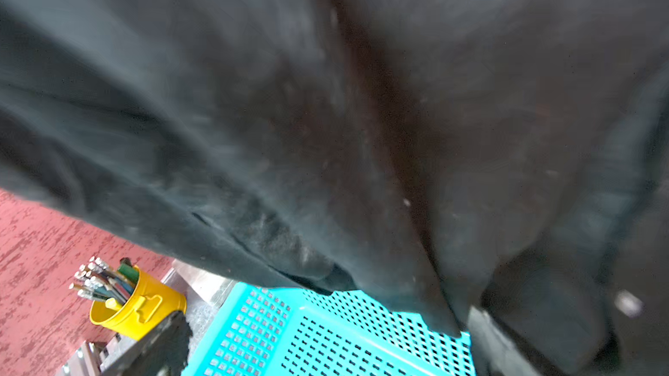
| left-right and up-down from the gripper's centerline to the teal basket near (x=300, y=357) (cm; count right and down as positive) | (-3.7, +31.9) |
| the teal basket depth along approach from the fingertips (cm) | 18.6 |
